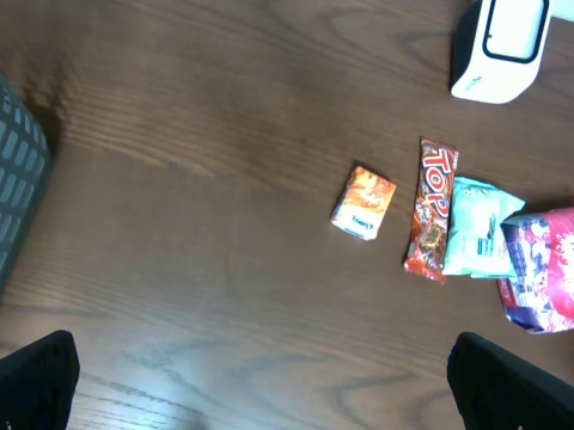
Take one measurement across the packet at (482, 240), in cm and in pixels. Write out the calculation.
Actual size ≈ 11.1 cm
Edge pixels: (478, 277), (490, 186)
Size in pixels = √((490 − 478)² + (277 − 186)²) = 92 px
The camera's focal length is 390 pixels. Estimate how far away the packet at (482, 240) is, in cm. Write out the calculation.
Distance = focal length × actual size / size in pixels = 390 × 11.1 / 92 = 47.1 cm
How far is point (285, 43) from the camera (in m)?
0.513
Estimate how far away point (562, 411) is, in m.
0.060
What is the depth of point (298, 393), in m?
0.444
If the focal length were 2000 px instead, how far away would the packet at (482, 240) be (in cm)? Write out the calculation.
Distance = focal length × actual size / size in pixels = 2000 × 11.1 / 92 = 241.3 cm
